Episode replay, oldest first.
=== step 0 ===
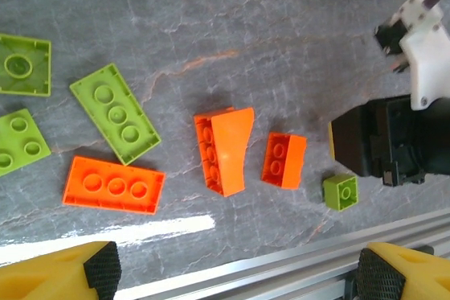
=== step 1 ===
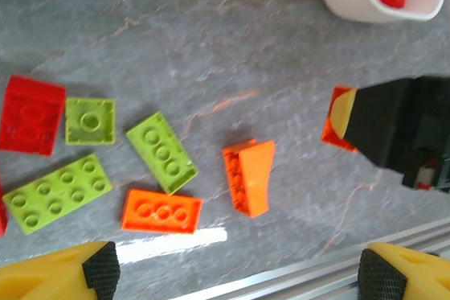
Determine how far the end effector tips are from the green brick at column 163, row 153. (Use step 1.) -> 18.2 cm
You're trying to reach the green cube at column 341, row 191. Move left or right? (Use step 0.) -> Right
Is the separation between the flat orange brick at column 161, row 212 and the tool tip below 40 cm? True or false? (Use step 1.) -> True
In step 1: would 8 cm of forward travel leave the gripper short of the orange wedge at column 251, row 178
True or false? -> True
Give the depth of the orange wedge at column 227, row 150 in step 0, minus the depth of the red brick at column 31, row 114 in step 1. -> 4.1 cm
